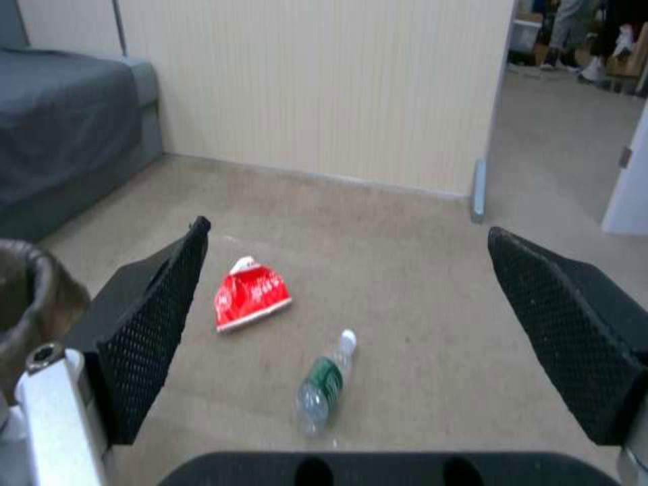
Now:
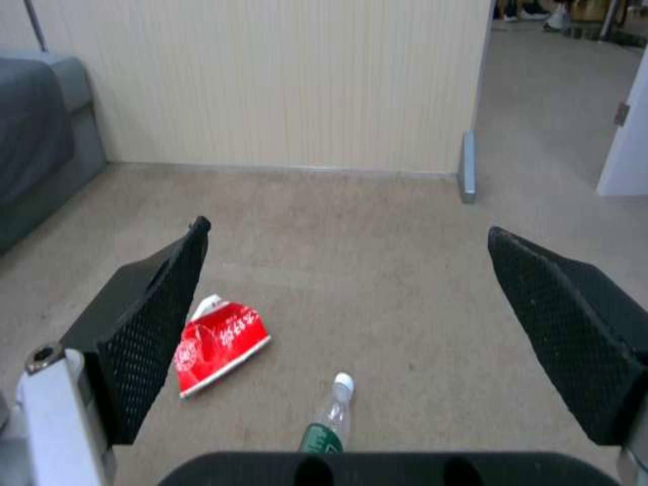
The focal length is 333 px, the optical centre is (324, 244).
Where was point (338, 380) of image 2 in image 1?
[344, 334]
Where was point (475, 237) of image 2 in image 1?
[479, 251]
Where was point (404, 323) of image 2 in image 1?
[406, 307]
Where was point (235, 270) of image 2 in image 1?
[266, 248]
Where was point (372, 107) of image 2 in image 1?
[395, 129]
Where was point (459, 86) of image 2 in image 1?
[475, 118]
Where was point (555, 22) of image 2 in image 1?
[590, 74]
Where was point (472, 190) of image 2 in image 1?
[480, 212]
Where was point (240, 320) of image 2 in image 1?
[268, 281]
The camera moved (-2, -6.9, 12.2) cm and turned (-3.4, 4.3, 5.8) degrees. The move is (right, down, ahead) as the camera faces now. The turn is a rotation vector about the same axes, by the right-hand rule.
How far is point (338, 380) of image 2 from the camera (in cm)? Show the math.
In image 1: (344, 334)
Lens distortion: small, but non-square pixels can throw off triangulation
Depth by eye ≈ 51.8 cm
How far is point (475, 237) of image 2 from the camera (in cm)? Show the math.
In image 1: (479, 251)
Lens distortion: small
With the camera's turn undone = (479, 251) rotated by (3.4, -4.3, -5.8) degrees = (449, 217)
Disparity in x = 449 - 475 = -26 px
Pixels from centre = 449 - 324 = 125 px
Depth = (focal length · move right - pixels from centre · move ahead) / disparity = (333 · (-2) - 125 · 12.2) / (-26) = (-666 - 1525) / (-26) = -2191 / (-26) = 84.3 cm
